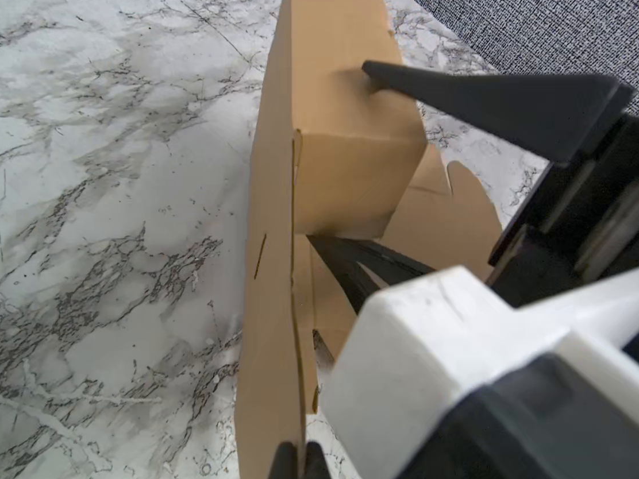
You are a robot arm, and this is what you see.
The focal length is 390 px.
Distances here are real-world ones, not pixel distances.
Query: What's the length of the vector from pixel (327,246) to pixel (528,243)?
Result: Roughly 3.1 inches.
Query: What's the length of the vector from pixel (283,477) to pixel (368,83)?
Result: Roughly 5.3 inches.
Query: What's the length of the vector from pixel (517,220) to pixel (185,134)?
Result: Roughly 10.8 inches.
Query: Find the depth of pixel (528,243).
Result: The camera is 4.7 inches from pixel (528,243).
